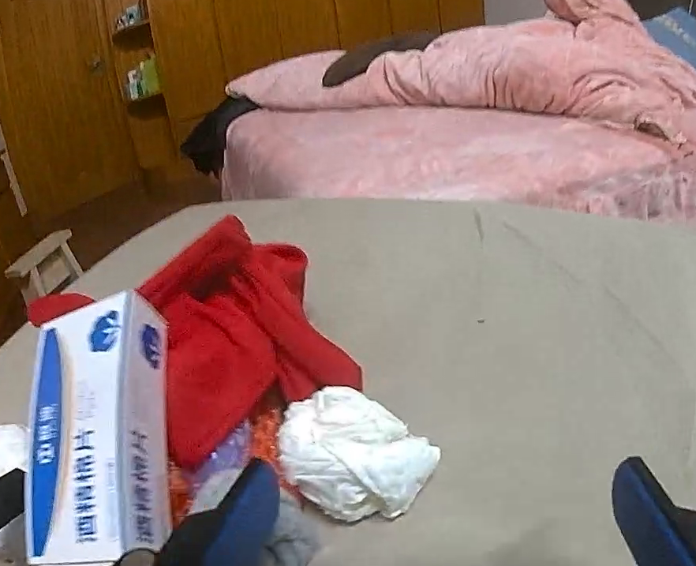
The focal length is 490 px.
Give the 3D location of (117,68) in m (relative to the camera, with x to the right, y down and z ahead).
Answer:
(-1.593, -1.438, 2.742)

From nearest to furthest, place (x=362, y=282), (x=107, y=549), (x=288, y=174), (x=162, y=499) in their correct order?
(x=107, y=549) < (x=162, y=499) < (x=362, y=282) < (x=288, y=174)

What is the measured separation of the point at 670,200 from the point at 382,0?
2.825 meters

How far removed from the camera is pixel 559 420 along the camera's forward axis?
0.192m

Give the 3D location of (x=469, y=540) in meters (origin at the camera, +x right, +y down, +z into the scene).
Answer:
(0.041, 0.093, 0.153)

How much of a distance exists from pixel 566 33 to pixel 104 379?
1526mm

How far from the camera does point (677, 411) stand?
0.177 metres

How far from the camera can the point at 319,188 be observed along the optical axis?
0.701 metres

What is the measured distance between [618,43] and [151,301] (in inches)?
52.64

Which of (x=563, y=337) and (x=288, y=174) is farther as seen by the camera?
(x=288, y=174)

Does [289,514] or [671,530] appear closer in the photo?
[671,530]

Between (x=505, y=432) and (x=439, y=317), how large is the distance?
0.311ft

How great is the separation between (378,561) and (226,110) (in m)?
1.762

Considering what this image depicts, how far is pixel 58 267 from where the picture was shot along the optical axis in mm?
1680

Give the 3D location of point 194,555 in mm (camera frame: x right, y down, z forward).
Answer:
(-31, 48, 76)

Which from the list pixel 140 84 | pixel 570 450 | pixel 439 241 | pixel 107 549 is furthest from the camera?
pixel 140 84

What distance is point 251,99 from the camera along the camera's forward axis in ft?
5.345

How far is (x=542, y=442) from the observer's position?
18.4cm

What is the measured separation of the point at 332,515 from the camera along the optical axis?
16.4 centimetres

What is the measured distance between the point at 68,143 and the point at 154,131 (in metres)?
0.730

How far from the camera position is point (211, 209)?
556 millimetres

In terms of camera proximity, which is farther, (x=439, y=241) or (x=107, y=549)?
(x=439, y=241)

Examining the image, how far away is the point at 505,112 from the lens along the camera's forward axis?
3.132ft
